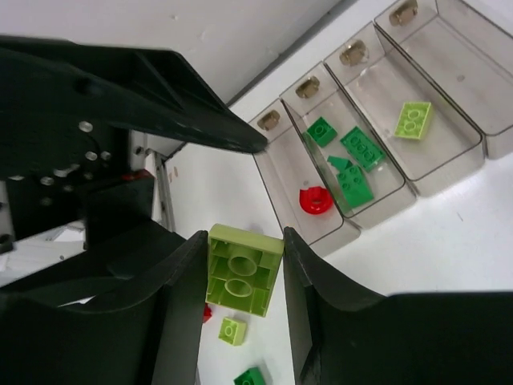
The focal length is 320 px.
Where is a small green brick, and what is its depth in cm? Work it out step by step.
Position in the image: (414, 122)
Opposite edges: (409, 138), (418, 102)
Size in the image = sqrt((418 - 409)**2 + (138 - 102)**2) = 37 px
Real size ~ 4.5 cm
Depth = focal length * real size / size in the image = 320 * 4.5 / 37 = 38.9 cm
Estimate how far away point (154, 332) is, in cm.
6.5
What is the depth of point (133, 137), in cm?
19.8
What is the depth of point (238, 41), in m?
0.631
